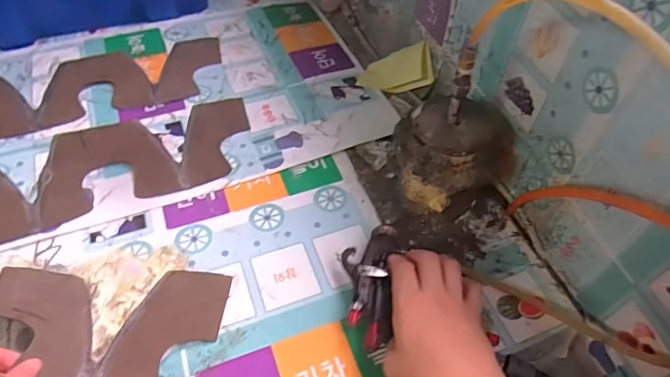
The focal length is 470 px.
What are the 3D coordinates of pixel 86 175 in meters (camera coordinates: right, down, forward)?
(-0.293, -0.015, 0.582)

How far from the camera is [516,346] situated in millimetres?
445

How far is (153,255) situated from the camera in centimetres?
51.3

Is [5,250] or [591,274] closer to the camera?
[591,274]

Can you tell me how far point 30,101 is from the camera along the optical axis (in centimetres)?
66.8

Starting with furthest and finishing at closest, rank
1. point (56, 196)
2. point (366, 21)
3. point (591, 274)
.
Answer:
point (366, 21)
point (56, 196)
point (591, 274)

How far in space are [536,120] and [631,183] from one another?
0.412 ft

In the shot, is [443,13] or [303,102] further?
[303,102]

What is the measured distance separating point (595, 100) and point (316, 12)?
0.545 meters

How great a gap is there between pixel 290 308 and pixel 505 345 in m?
0.216

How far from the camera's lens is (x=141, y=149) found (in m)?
0.611

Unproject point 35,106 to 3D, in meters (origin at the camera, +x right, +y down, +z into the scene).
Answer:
(-0.398, -0.109, 0.662)

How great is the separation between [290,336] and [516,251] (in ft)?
0.872

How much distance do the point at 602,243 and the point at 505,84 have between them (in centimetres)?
19.8

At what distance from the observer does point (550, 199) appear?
1.598 ft

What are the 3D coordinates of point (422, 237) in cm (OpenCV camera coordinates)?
(9.9, 5.6, 51.7)

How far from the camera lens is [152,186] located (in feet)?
1.880

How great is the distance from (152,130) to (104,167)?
76 mm

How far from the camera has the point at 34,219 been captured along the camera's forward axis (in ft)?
1.765

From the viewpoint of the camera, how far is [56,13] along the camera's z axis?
2.471 feet

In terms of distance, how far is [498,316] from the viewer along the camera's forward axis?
18.40 inches

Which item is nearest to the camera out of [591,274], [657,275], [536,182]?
[657,275]

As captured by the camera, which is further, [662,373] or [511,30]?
[511,30]
